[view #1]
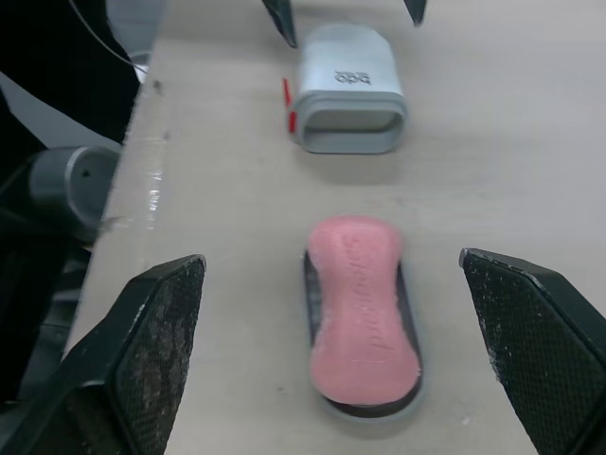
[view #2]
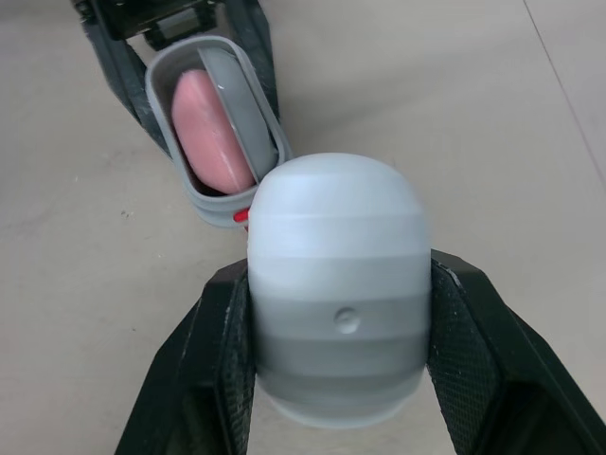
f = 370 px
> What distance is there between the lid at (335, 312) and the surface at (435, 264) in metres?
0.027 m
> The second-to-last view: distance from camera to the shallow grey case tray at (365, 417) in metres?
0.163 m
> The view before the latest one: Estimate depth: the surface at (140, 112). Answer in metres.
0.250 m
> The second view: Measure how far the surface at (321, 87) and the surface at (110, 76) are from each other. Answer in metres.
0.122 m
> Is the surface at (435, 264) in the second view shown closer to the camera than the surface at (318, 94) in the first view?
yep
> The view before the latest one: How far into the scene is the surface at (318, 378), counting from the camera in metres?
0.159 m
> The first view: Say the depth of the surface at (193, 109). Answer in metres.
0.254 m
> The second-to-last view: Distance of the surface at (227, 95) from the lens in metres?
0.263 m
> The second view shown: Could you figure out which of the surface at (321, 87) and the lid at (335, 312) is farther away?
the surface at (321, 87)
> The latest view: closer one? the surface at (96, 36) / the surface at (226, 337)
the surface at (226, 337)
